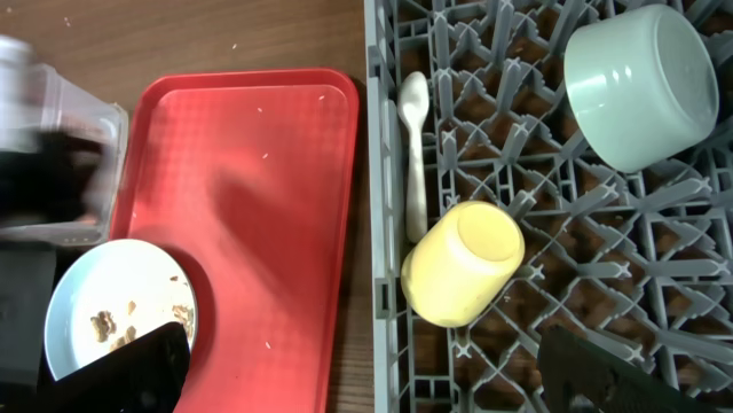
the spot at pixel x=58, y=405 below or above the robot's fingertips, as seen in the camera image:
below
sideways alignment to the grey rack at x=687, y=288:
25.5cm right
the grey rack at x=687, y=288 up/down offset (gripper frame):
10.9cm down
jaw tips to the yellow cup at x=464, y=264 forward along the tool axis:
12.8cm
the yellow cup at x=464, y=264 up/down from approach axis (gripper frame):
6.1cm down
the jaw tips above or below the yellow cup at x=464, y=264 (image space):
below
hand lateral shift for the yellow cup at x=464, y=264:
6.4cm right
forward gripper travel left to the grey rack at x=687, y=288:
16.7cm
